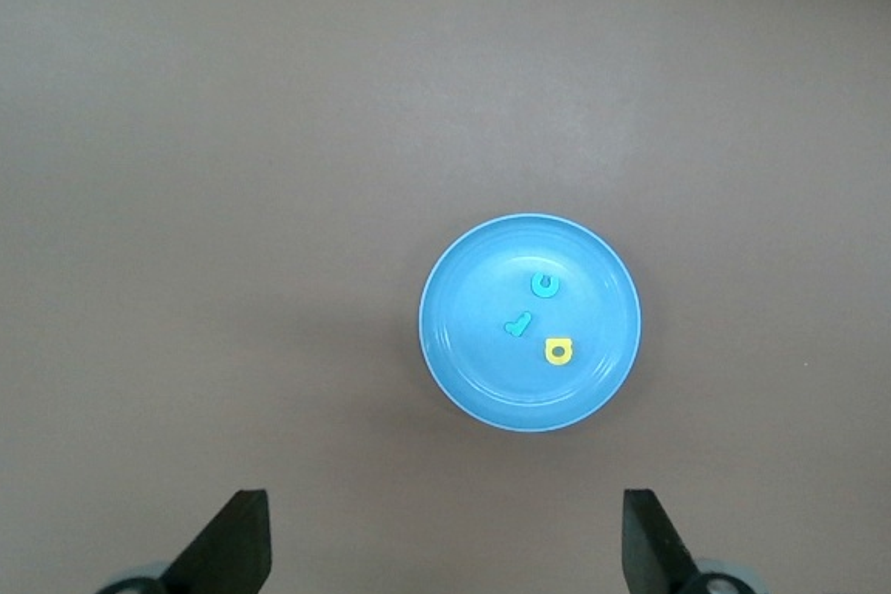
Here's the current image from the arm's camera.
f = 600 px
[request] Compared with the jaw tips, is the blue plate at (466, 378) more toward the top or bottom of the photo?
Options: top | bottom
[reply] top
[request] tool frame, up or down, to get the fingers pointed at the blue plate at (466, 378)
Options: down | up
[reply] down
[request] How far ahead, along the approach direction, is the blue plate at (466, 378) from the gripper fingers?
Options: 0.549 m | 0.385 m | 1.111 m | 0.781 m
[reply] 0.385 m
